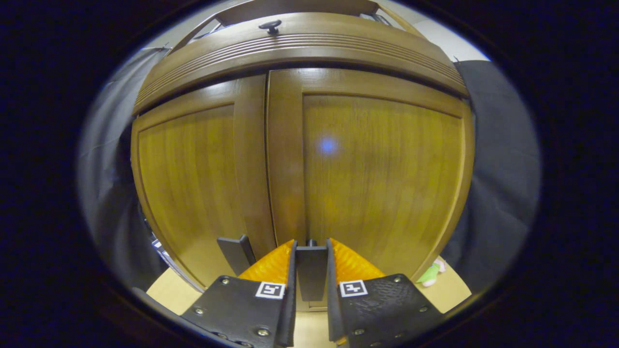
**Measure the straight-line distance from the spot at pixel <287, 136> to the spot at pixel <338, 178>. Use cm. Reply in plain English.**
That's roughly 6.7 cm.

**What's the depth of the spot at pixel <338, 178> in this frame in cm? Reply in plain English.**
The depth is 14.9 cm.

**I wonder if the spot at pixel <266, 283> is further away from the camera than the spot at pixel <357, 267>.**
nope

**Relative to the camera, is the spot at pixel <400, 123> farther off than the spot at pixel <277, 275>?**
yep

